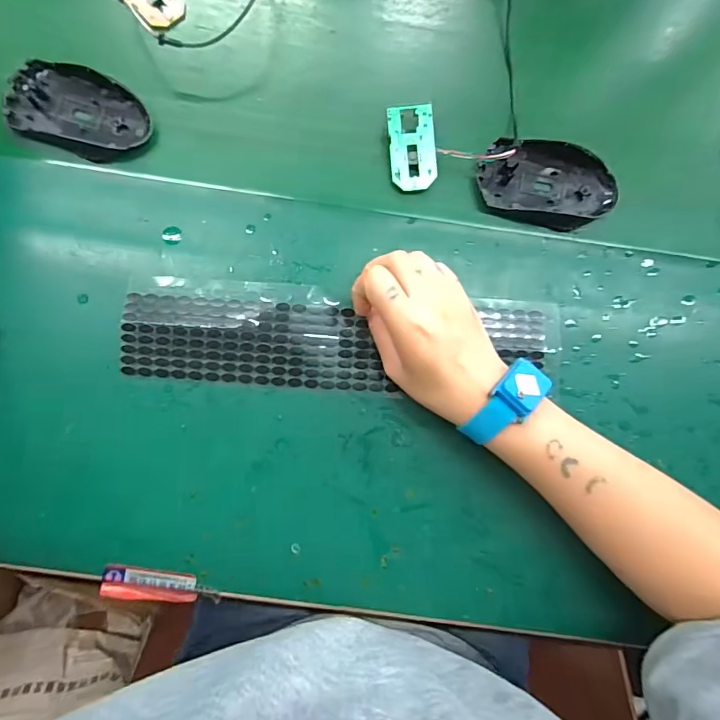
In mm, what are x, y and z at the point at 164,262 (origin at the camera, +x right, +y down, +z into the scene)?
(-150, -76, 339)

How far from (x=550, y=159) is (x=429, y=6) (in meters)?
0.178

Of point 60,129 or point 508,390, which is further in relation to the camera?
point 60,129

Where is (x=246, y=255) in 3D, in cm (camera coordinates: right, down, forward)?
(-8.9, -8.3, 34.9)

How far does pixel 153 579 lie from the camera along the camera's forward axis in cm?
33.0

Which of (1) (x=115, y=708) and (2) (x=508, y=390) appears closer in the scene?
(1) (x=115, y=708)

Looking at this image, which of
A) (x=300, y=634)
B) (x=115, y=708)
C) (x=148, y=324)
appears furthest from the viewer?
(x=148, y=324)

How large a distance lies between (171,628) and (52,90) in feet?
1.696

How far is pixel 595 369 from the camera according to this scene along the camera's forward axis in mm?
360

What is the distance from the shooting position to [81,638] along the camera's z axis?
71.8 centimetres

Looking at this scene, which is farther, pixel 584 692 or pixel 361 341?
pixel 584 692

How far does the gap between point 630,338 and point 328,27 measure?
0.365m

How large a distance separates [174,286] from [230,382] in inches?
3.32

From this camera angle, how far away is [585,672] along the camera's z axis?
21.23 inches

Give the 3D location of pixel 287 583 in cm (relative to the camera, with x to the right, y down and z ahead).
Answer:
(-5.3, 16.0, 33.4)

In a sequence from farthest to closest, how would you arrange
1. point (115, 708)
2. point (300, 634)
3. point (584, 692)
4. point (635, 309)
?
point (584, 692) → point (635, 309) → point (300, 634) → point (115, 708)

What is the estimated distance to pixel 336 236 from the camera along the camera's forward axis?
35.7 centimetres

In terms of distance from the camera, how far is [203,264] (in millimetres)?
344

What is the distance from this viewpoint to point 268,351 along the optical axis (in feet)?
1.110

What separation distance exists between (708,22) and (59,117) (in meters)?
0.692

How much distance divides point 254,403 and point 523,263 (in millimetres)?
238

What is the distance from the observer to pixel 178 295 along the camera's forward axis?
1.099 ft

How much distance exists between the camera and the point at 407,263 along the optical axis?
310 mm
